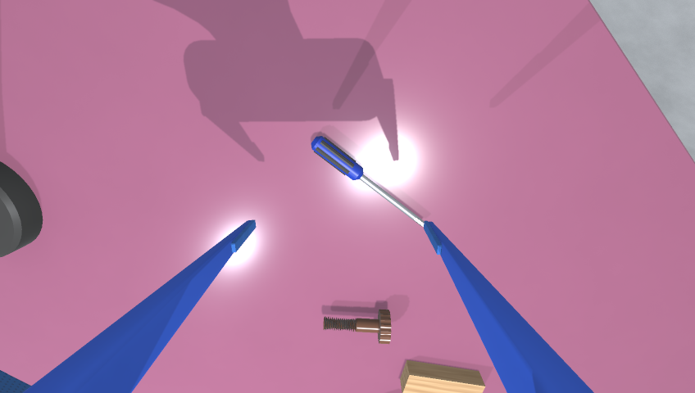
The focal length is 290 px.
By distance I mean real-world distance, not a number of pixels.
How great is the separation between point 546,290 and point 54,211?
1.425 feet

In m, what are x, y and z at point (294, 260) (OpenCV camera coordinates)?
(-0.047, 0.057, 0.261)

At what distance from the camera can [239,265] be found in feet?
0.868

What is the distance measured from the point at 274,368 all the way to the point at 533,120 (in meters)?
0.333

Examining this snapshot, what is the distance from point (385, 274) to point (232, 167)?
0.522ft

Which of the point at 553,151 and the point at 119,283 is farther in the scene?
the point at 119,283

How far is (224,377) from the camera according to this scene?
31.9 cm

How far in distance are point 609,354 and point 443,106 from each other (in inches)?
12.04

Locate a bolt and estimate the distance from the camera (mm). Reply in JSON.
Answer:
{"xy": [365, 325], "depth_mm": 263}

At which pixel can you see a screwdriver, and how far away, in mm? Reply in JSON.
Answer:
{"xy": [354, 171], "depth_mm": 216}

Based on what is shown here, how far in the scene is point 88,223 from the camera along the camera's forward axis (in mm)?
253

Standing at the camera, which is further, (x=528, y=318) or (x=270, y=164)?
(x=528, y=318)

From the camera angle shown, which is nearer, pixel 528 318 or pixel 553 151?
pixel 553 151

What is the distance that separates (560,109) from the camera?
8.19 inches

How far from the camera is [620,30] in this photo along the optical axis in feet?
1.267

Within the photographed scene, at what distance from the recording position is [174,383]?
1.066 ft

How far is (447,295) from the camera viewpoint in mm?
271

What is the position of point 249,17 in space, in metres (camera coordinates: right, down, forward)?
(-0.064, -0.117, 0.192)

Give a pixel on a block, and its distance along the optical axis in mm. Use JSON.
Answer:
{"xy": [439, 379], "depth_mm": 289}

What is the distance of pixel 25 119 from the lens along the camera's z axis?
0.724 ft
